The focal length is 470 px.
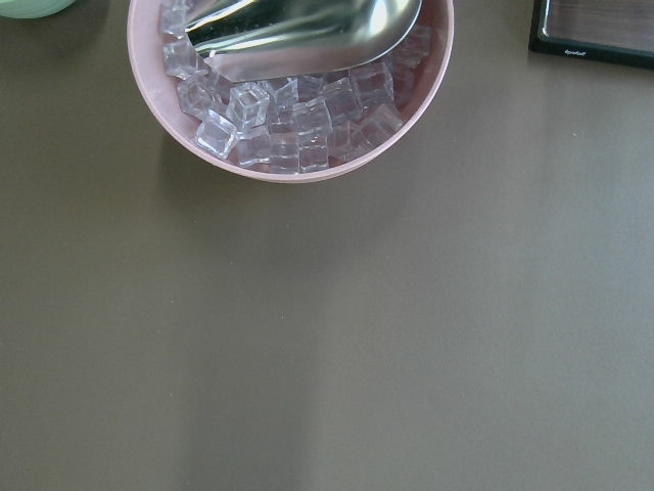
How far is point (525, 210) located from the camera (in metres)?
0.362

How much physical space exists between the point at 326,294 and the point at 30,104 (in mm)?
286

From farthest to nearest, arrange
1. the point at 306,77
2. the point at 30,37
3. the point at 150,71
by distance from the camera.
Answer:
the point at 30,37 → the point at 306,77 → the point at 150,71

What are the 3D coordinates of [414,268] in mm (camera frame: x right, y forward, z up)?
(66, 360, -19)

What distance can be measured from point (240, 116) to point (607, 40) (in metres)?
0.288

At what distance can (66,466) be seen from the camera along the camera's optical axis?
350 mm

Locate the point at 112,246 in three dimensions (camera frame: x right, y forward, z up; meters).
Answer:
(-0.168, 0.369, -0.002)

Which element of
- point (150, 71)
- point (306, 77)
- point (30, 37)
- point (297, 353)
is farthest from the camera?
point (30, 37)

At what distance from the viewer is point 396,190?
0.367m

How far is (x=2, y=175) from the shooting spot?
1.239 feet

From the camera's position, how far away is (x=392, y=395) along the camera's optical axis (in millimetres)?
350

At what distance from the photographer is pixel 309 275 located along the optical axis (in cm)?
36.2

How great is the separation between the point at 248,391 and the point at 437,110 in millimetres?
261

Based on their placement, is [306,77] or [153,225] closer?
[306,77]

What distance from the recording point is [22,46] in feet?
1.280

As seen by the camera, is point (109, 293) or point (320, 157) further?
point (109, 293)

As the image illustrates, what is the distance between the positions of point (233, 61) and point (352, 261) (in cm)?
16.4

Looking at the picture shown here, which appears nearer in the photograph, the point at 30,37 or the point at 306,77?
the point at 306,77

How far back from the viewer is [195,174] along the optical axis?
1.225 feet

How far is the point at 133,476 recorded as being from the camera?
348mm

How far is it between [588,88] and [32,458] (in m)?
0.512

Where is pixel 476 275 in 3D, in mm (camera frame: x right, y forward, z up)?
(112, 358, -24)
